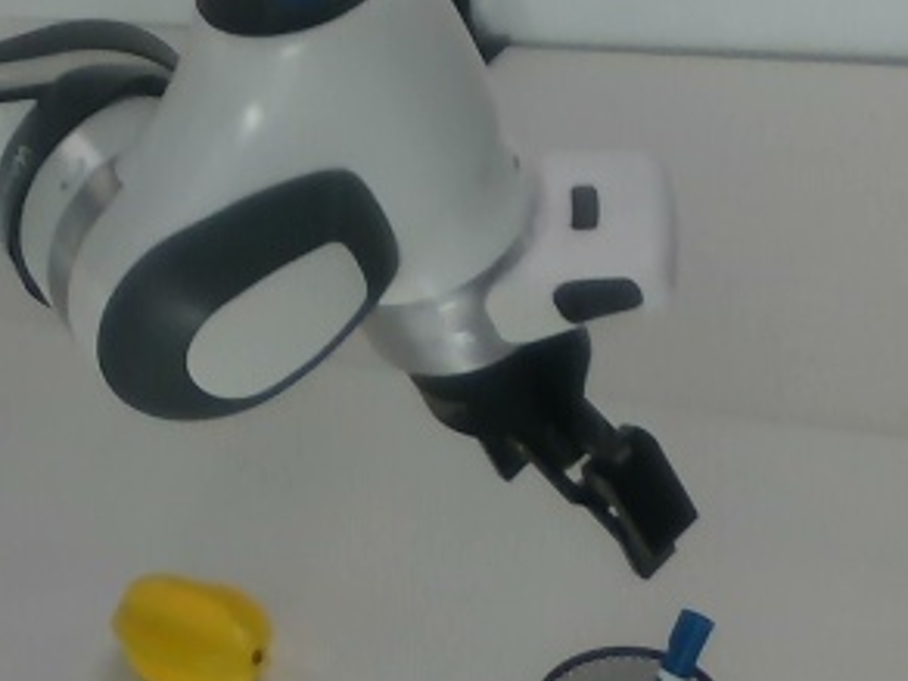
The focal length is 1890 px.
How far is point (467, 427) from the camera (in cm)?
77.6
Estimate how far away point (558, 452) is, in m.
0.791
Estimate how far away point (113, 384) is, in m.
0.664
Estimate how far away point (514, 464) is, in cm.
90.6
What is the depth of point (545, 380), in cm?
75.5
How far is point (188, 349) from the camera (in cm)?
64.1
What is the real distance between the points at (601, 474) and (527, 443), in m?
0.047
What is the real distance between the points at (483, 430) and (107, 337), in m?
0.197
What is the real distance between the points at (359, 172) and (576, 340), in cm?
16.2
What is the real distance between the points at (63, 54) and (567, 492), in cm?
28.3
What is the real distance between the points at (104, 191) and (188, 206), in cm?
3.8
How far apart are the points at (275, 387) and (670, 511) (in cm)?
21.9
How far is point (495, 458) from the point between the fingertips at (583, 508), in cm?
4.7
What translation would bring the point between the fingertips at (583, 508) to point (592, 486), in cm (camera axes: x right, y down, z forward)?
-1.1, -1.2, -7.5
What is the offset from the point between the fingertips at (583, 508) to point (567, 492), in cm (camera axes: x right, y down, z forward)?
-2.2, -0.9, -7.4
